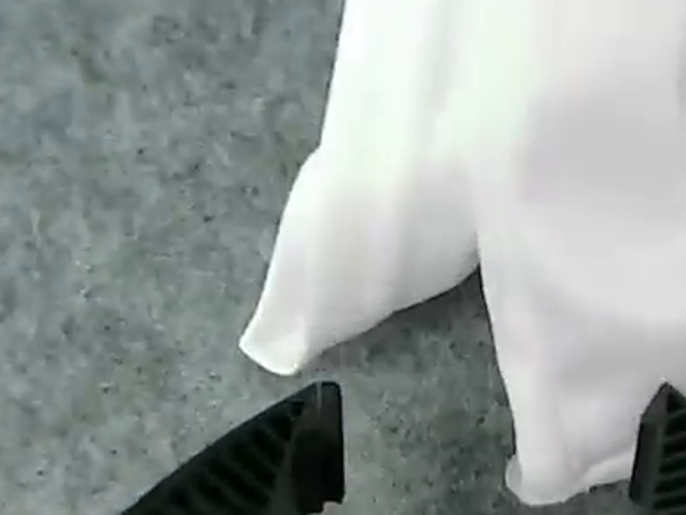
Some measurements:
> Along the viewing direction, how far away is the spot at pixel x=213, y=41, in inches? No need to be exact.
6 in
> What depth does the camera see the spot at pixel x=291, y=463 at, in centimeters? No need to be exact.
11 cm
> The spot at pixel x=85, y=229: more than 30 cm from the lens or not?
No
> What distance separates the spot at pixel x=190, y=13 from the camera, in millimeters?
147 mm
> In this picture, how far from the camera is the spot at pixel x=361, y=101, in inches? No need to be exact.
5 in
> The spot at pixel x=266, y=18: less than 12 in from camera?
Yes
